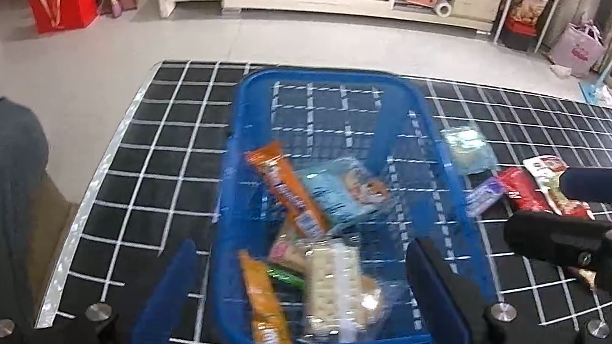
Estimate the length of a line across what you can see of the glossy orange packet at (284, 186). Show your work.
Actual size ≈ 10.2 cm
Edge pixels: (261, 148), (317, 238)
Size in pixels = √((317 - 261)² + (238 - 148)²) = 106 px
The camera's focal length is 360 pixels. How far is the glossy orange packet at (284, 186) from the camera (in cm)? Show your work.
Distance from the camera = focal length · actual size / size in pixels = 360 · 10.2 / 106 = 34.6 cm
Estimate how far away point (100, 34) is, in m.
1.536
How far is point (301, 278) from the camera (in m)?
0.320
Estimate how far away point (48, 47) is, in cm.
146.3
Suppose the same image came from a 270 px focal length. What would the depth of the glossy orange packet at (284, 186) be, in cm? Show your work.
Distance from the camera = focal length · actual size / size in pixels = 270 · 10.2 / 106 = 26.0 cm
